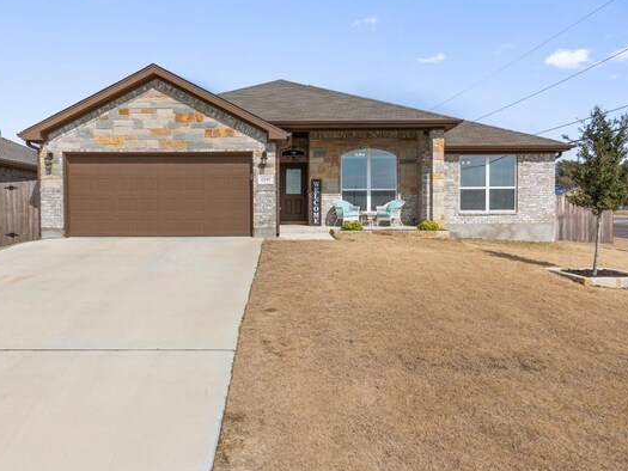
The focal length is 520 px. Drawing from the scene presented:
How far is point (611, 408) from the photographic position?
183 inches

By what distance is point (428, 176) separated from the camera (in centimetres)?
1741

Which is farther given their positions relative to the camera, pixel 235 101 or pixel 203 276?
pixel 235 101

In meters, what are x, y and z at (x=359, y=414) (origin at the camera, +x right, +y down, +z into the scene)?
(0.38, 1.52, 4.38)

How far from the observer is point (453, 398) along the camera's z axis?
4.70 metres

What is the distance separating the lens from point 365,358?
5.55 meters

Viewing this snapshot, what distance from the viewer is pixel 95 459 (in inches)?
143

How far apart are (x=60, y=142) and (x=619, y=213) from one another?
71.1 meters

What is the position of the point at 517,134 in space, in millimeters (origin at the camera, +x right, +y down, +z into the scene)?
(7716, -3843, 20000)

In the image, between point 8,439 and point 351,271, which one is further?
point 351,271

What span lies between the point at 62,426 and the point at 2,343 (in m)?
2.44

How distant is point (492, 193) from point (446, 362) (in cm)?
1484

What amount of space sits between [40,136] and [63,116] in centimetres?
91

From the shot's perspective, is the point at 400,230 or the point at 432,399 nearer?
the point at 432,399

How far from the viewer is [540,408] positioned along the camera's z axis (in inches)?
180

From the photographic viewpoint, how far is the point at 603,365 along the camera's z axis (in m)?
5.68

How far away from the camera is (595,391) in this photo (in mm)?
4986

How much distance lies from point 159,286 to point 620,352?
21.8 ft

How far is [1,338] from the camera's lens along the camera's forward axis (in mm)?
6046

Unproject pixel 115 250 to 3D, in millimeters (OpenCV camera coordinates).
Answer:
(-4655, 349, 11867)

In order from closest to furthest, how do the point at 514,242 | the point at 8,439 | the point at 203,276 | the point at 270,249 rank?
the point at 8,439 < the point at 203,276 < the point at 270,249 < the point at 514,242

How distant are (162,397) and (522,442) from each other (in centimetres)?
304

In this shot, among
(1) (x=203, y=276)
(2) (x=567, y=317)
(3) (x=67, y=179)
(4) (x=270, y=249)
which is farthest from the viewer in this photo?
(3) (x=67, y=179)
